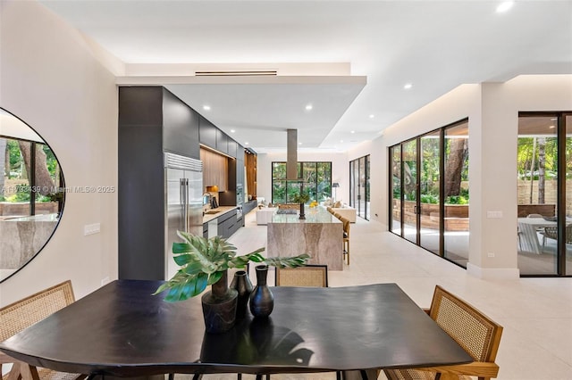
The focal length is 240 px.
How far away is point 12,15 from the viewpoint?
2041mm

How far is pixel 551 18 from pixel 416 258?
415cm

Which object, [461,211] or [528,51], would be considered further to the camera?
[461,211]

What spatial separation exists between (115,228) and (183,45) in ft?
8.51

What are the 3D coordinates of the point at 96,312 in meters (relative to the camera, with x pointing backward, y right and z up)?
(-1.43, -1.14, -0.73)

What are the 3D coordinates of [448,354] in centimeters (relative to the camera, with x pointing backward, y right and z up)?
(-109, 74, -75)

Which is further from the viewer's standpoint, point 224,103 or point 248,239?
point 248,239

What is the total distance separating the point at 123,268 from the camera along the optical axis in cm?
331

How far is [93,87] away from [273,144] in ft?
18.8

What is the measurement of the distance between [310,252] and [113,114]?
3.77 meters

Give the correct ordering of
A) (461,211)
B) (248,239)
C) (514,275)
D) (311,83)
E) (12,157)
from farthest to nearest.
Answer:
(248,239) → (461,211) → (514,275) → (311,83) → (12,157)

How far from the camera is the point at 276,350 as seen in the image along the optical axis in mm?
1096

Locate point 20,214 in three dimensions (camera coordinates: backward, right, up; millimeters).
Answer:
(-2057, -2290, -212)

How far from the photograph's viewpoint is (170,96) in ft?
11.6

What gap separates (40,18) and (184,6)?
1350 mm

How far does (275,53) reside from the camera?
10.6 feet

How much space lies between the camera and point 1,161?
192 centimetres

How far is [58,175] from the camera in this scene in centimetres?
244

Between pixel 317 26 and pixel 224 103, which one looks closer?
pixel 317 26

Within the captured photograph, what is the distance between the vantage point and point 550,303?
313 cm

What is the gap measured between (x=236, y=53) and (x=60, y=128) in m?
2.19

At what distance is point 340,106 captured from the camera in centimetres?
398

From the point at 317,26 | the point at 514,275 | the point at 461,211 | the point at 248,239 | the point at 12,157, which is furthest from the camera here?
the point at 248,239
